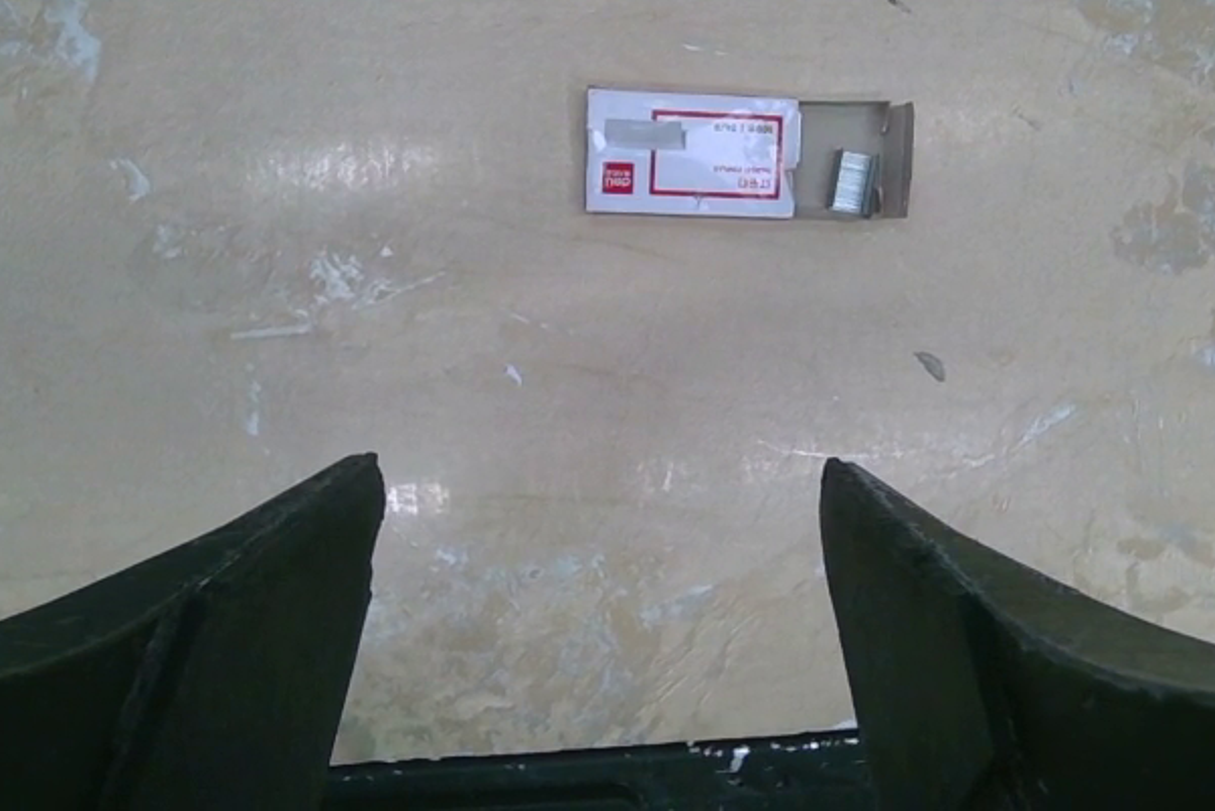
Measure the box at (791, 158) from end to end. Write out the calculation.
Real span ≈ 10.7 cm
Endpoints: (587, 149), (910, 164)
Span in pixels = √((910 - 587)² + (164 - 149)²) = 323 px
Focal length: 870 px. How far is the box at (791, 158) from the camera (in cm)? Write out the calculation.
Distance = focal length · real span / span in pixels = 870 · 10.7 / 323 = 28.8 cm
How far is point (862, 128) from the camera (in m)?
0.295
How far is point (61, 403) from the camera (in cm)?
28.6
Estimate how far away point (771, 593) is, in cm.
31.9
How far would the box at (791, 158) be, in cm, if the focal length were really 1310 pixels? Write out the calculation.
Distance = focal length · real span / span in pixels = 1310 · 10.7 / 323 = 43.4 cm
